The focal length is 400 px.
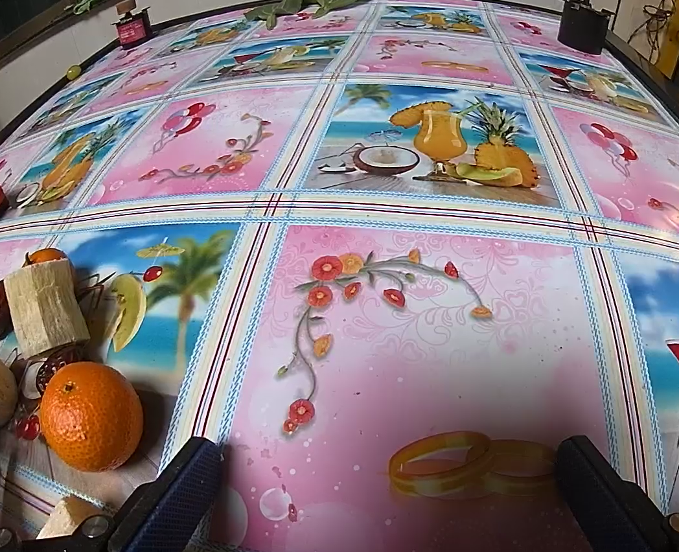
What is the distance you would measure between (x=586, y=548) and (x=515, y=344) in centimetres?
7.3

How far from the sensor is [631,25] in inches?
35.23

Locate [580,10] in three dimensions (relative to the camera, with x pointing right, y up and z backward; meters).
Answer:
(0.256, 0.318, -0.319)

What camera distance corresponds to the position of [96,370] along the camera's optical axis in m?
0.106

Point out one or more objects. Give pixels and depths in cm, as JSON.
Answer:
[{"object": "small dark box", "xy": [584, 26], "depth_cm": 33.0}, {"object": "red box", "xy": [132, 30], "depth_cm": 50.3}]

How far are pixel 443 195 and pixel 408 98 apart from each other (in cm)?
10.8

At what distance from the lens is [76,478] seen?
107mm

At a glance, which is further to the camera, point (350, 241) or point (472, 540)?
point (350, 241)

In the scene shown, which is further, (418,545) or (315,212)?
(315,212)

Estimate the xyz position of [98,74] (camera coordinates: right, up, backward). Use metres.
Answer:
(-0.359, 0.305, -0.454)

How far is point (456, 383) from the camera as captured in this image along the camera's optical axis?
0.119 m

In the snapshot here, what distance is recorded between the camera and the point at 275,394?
0.407 ft

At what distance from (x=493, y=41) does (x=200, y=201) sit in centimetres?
34.6

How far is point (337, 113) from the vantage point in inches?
9.40

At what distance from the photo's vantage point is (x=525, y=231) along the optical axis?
6.29 inches

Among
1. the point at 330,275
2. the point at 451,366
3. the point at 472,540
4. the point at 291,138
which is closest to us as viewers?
the point at 472,540

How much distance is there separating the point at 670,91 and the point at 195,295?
0.461m

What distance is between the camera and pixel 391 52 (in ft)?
1.031
